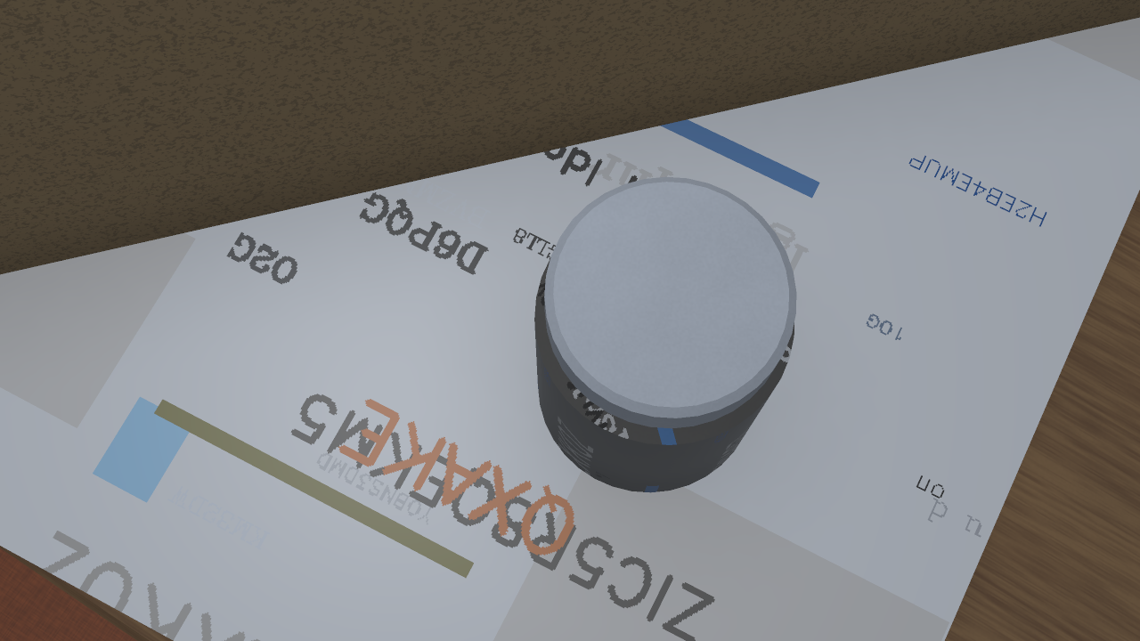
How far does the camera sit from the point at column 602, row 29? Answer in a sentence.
The distance from the camera to the point at column 602, row 29 comes out to 36.4 centimeters.

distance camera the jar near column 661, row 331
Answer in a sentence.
The depth of the jar near column 661, row 331 is 31.7 centimeters.

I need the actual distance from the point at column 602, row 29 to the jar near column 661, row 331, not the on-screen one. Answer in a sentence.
The point at column 602, row 29 and the jar near column 661, row 331 are 9.1 centimeters apart.

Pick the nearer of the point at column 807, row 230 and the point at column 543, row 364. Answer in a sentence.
In the depth comparison of the point at column 807, row 230 and the point at column 543, row 364, the closer one is the point at column 543, row 364.

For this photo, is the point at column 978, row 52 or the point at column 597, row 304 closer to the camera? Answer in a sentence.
For the point at column 978, row 52 versus the point at column 597, row 304, closer to the camera is the point at column 597, row 304.

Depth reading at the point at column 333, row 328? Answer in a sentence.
Seen from the camera, the point at column 333, row 328 lies at a depth of 41.5 centimeters.

